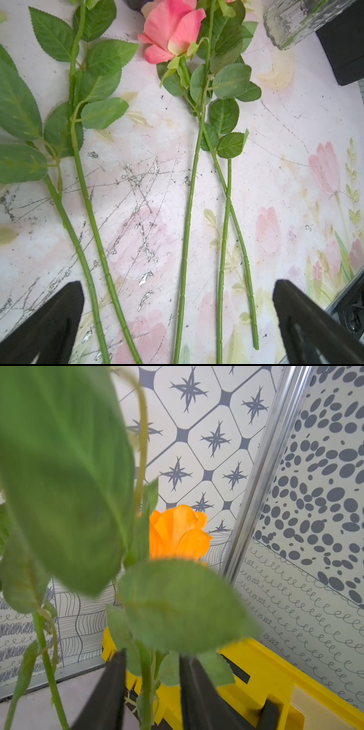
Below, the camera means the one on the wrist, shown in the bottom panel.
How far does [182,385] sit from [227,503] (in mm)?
224

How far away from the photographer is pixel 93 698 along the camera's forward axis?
0.211 ft

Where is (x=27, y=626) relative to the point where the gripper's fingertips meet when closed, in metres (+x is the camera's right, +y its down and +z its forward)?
(-0.258, 0.081, 0.228)

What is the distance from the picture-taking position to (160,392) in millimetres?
276

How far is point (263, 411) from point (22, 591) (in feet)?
1.463

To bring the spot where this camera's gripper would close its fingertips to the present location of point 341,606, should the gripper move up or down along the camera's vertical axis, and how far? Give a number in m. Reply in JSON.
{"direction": "down", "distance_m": 0.037}

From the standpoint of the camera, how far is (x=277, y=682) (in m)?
0.298

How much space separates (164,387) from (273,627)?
18.35 inches

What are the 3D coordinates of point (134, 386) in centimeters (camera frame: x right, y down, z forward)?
(-6.1, -19.4, 25.3)

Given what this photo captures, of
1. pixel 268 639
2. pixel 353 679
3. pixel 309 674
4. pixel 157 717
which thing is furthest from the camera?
pixel 268 639

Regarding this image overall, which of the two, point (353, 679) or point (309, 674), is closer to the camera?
point (353, 679)

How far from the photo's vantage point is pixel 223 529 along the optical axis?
479 millimetres

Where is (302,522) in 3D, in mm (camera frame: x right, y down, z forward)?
(210, -43, 401)

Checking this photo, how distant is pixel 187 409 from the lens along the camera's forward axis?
0.308 m

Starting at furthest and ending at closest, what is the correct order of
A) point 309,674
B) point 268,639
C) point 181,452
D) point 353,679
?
point 268,639, point 309,674, point 353,679, point 181,452

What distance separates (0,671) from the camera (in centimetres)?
33.5

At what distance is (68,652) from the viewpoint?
402mm

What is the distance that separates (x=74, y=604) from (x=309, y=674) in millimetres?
452

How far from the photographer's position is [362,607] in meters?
0.345

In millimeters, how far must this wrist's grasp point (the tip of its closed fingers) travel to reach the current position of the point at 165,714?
222

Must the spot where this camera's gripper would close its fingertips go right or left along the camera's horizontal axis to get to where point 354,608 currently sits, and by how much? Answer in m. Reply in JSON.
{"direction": "right", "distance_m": 0.269}

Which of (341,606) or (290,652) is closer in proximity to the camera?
(341,606)

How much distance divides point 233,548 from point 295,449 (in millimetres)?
213

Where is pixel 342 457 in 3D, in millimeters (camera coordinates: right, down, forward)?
(235, -126, 343)

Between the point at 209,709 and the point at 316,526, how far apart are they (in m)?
0.392

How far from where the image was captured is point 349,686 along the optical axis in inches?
14.59

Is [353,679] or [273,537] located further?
[273,537]
